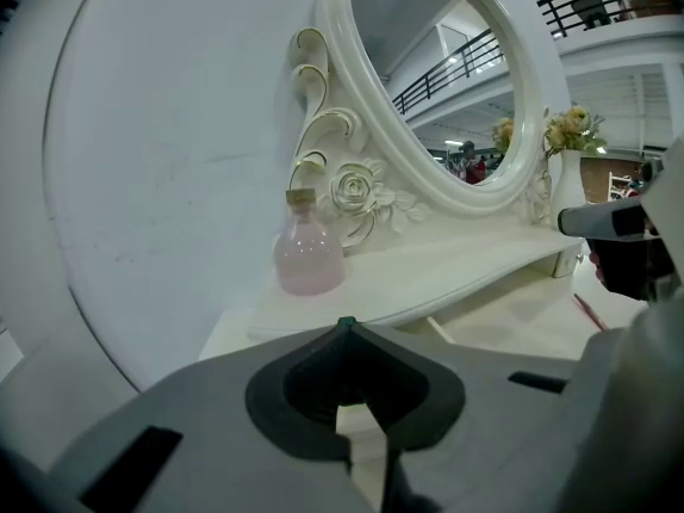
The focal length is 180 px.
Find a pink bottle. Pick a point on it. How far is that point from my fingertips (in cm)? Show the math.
Where the fingertips would meet: at (356, 319), depth ≈ 11.0 cm
Pink bottle: at (309, 259), depth ≈ 17.6 cm
Ahead = object depth - fingertip depth = 17.6 - 11.0 = 6.6 cm
Right of the fingertips ≈ -4.2 cm
Down from the fingertips ≈ -3.1 cm
Distance = sqrt(ahead^2 + right^2 + down^2) = sqrt(6.6^2 + (-4.2)^2 + (-3.1)^2) = 8.4 cm
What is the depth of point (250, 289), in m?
0.279
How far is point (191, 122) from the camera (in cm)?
19.9
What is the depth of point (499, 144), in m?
0.404
